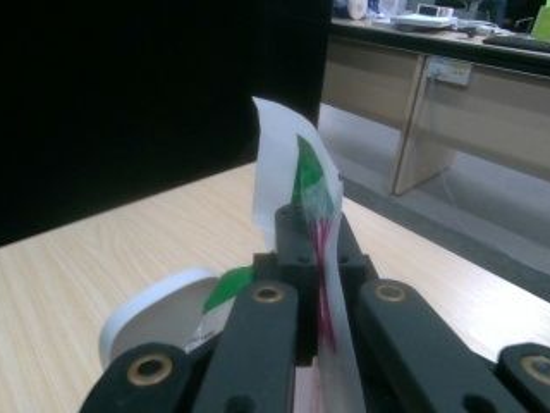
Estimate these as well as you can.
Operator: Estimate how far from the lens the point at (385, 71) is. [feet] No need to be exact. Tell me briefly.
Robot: Depth: 6 feet.
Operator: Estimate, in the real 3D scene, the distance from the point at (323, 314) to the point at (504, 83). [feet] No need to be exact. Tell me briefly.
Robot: roughly 5 feet
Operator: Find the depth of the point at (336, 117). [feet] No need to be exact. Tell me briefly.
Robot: About 9 feet.
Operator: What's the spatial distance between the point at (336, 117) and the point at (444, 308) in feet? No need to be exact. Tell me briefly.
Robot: Estimated: 8 feet.
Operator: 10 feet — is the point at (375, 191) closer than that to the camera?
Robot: yes
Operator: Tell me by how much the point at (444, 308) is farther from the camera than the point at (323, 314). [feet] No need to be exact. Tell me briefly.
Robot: By about 1 foot.
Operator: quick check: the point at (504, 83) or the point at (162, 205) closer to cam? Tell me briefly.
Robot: I'd say the point at (162, 205).
